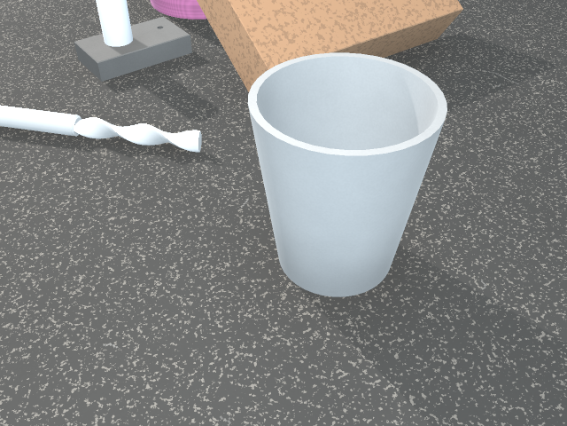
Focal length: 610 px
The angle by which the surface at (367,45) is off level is 58 deg.
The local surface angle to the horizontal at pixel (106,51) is 0 deg.
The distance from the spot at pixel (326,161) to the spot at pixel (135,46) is 23.4 centimeters.
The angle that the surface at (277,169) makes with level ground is 82 deg.
